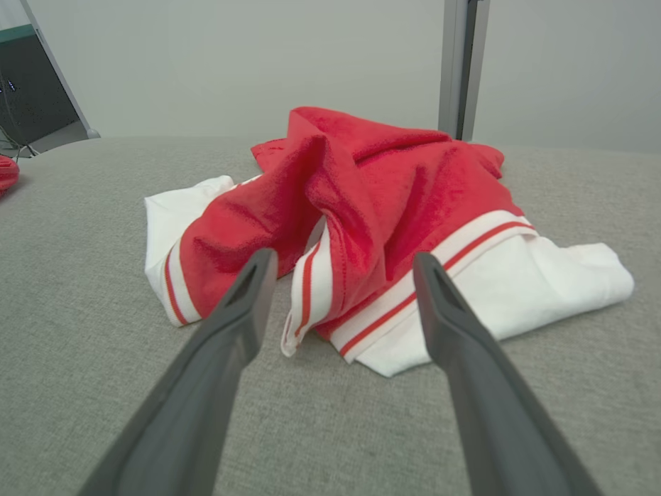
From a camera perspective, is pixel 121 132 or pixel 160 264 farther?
pixel 121 132

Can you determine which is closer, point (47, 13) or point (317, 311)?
point (317, 311)

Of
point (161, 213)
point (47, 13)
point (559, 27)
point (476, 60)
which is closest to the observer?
point (161, 213)

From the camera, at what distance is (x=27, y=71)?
5.181 feet

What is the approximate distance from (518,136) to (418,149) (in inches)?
20.07

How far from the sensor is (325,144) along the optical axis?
0.519ft

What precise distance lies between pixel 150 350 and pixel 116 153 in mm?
383

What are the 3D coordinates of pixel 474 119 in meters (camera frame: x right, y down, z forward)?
(0.259, -0.232, 0.604)

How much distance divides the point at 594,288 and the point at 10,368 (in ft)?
1.03

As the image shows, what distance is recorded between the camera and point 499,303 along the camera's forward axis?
0.530 feet

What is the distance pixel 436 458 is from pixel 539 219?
17.5 cm

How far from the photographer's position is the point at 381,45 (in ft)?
1.92

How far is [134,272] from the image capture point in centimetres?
24.3

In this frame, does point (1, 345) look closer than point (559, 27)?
Yes

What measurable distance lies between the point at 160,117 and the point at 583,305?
0.97 metres

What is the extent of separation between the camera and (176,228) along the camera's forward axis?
0.770ft

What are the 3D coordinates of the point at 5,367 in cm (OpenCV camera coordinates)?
(-18.4, 6.8, 19.7)

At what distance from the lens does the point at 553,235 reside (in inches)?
8.48

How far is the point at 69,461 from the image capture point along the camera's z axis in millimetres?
153

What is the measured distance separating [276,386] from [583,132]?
638mm

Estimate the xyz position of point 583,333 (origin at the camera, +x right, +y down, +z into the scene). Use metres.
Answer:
(0.122, 0.042, 0.160)

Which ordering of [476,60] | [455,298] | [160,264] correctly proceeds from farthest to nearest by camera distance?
1. [476,60]
2. [160,264]
3. [455,298]

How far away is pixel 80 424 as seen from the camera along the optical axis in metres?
0.17
